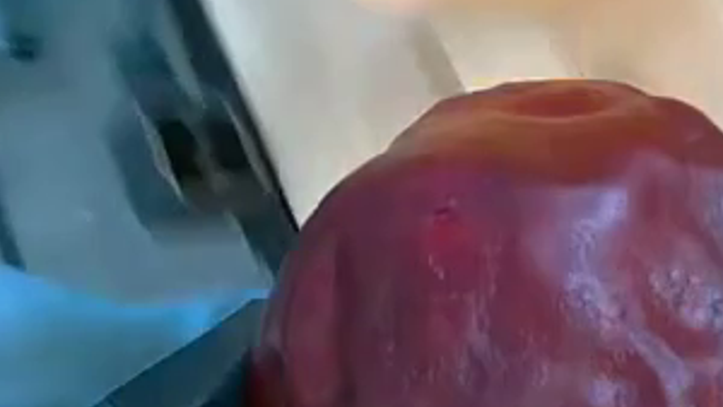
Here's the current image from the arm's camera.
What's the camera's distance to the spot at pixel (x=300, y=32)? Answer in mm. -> Around 332 mm.
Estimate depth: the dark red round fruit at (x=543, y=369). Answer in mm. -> About 66 mm.
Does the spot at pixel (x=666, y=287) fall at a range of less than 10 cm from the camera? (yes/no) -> yes
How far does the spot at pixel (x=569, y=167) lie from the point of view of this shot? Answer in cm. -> It's roughly 7.4 cm from the lens.
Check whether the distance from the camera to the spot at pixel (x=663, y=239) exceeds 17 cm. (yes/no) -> no
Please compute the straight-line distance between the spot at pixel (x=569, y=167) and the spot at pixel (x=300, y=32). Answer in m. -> About 0.270 m.
